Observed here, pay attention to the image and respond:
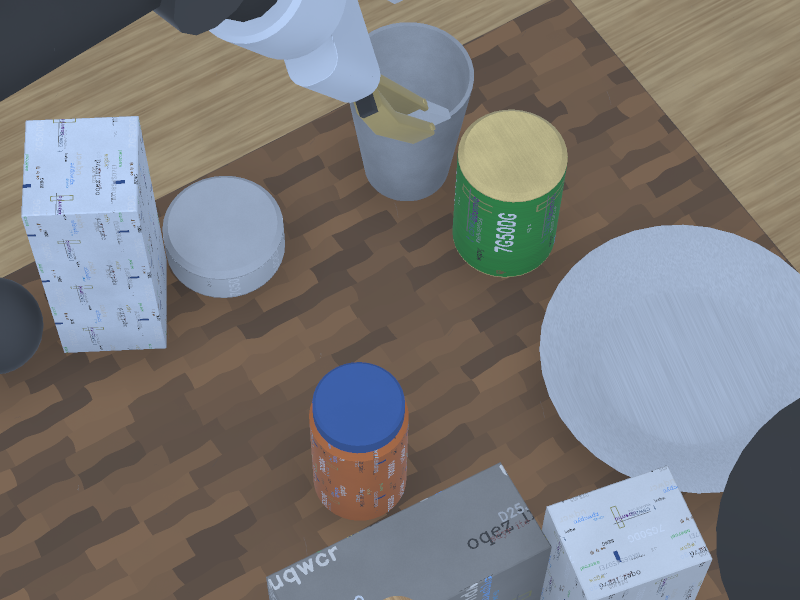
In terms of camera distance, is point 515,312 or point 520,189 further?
point 515,312

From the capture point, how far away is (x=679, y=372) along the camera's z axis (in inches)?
51.07

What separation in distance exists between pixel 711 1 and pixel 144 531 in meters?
1.26

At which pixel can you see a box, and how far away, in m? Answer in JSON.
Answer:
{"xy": [95, 232], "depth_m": 1.165}

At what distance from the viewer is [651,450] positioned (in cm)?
126.2

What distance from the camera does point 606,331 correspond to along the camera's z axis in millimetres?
1311

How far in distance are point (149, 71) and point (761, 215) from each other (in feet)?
2.39

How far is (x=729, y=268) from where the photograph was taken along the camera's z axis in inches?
52.24

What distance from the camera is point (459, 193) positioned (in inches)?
50.42

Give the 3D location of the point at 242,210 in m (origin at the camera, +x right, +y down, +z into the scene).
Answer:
(-0.111, -0.063, 1.320)

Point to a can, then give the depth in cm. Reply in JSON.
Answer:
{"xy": [224, 236], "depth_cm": 131.0}

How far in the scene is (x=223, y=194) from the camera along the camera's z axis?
52.23 inches

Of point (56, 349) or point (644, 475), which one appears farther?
point (56, 349)

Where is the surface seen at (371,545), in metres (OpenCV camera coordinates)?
(-0.017, 0.148, 1.128)

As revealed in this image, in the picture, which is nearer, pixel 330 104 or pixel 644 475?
pixel 644 475

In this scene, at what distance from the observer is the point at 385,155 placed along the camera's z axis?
4.283 feet

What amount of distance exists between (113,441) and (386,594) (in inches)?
10.13

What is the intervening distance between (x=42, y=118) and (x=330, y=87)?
1255 millimetres

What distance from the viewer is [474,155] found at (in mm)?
1255
